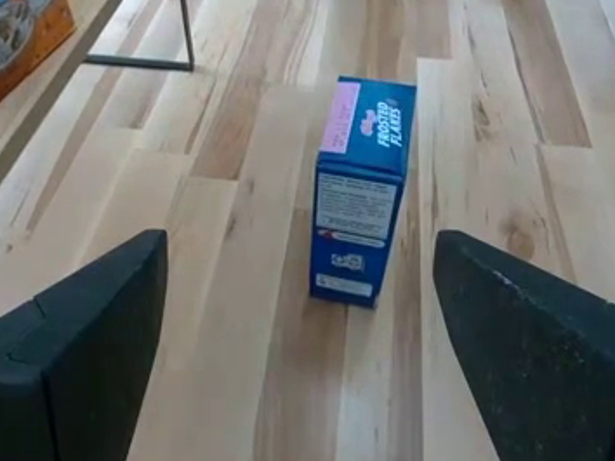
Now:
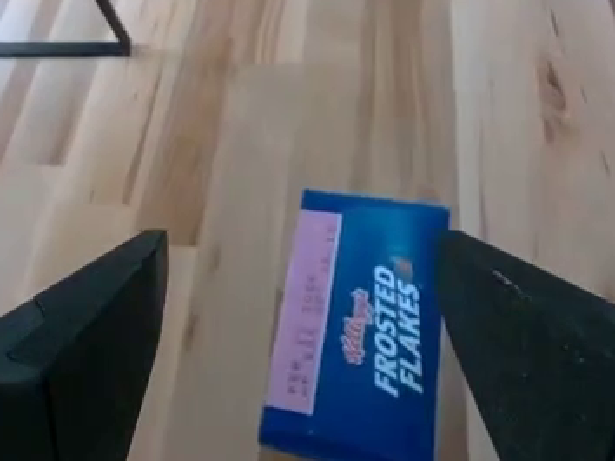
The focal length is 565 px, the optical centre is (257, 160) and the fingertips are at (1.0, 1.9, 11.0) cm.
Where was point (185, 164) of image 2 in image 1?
[230, 134]
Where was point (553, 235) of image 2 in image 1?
[479, 191]
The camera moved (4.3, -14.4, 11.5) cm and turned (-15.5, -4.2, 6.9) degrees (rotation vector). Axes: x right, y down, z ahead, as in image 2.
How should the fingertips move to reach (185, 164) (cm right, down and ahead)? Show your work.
Same point in image 1: (230, 134)
Lens distortion: small
Corrected for the turn = (230, 134) rotated by (15.5, 4.2, -6.9) degrees = (259, -23)
Shift in y = -23 - 164 = -187 px
Pixels from centre = -23 - 160 = -183 px
Depth = (focal length * move down - pixels from centre * move ahead) / shift = (565 * (-14.4) - (-183) * 11.5) / (-187) = (-8136 - (-2104.5)) / (-187) = -6031.5 / (-187) = 32.3 cm
Right of the camera = (x - centre x) * depth / focal length = (185 - 257) * 32.3 / 565 = -4.1 cm
Down from the camera = (y - centre y) * depth / focal length = (164 - 160) * 32.3 / 565 = 0.2 cm
From the fingertips = (right, down, depth) - fingertips = (-4.1, 0.2, 32.3) - (1.0, 1.9, 11.0) = (-5.1, -1.7, 21.3) cm
Would closing now pinch that exact spot? no
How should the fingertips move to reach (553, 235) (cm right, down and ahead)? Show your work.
Same point in image 1: (479, 191)
Lens distortion: small
Corrected for the turn = (479, 191) rotated by (15.5, 4.2, -6.9) degrees = (529, 3)
Shift in y = 3 - 235 = -232 px
Pixels from centre = 3 - 160 = -157 px
Depth = (focal length * move down - pixels from centre * move ahead) / shift = (565 * (-14.4) - (-157) * 11.5) / (-232) = (-8136 - (-1805.5)) / (-232) = -6330.5 / (-232) = 27.3 cm
Right of the camera = (x - centre x) * depth / focal length = (553 - 257) * 27.3 / 565 = 14.3 cm
Down from the camera = (y - centre y) * depth / focal length = (235 - 160) * 27.3 / 565 = 3.6 cm
From the fingertips = (right, down, depth) - fingertips = (14.3, 3.6, 27.3) - (1.0, 1.9, 11.0) = (13.3, 1.7, 16.3) cm
Would closing now pinch that exact spot? no
